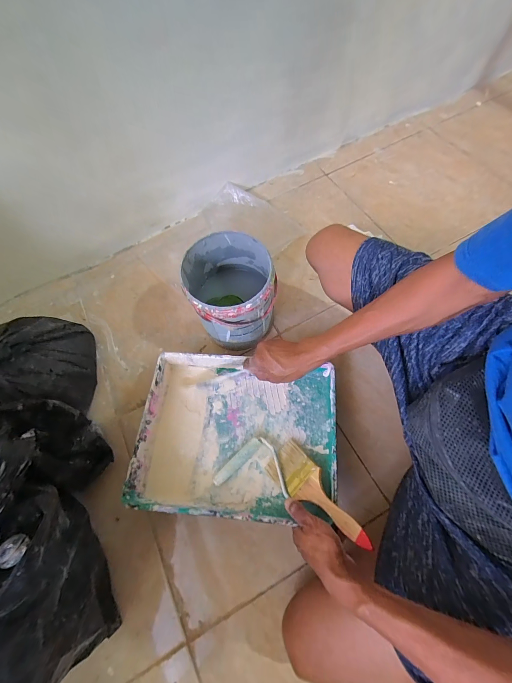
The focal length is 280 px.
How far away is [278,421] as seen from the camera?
0.524 meters

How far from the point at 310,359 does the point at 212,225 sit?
1.783 ft

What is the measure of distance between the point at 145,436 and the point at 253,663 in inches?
14.95

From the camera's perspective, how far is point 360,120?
2.739ft

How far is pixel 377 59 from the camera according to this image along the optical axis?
0.705 meters

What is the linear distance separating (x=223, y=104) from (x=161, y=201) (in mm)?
250

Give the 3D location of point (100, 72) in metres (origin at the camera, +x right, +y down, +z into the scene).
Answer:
(-0.243, -0.420, 0.439)

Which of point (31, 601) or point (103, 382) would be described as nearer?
point (31, 601)

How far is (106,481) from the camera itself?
1.760ft

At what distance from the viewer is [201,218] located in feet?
2.511

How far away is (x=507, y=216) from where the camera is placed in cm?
26.9

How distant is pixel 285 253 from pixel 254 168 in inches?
11.97

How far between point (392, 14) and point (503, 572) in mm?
1000

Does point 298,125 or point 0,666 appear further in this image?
point 298,125

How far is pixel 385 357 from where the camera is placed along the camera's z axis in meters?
0.434

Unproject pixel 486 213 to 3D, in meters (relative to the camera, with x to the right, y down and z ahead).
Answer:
(0.616, -0.343, 0.754)

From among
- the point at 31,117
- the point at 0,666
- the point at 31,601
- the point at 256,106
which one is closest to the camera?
the point at 0,666

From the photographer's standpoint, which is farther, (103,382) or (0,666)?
(103,382)

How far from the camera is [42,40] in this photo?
400 mm

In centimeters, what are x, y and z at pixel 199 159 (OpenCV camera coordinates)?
(-14.4, -46.0, 71.2)

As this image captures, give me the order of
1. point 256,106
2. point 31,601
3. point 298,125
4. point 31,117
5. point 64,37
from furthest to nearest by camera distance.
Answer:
point 298,125 → point 256,106 → point 31,117 → point 64,37 → point 31,601

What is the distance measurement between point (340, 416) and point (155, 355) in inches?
16.61

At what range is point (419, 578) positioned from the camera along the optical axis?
329 mm
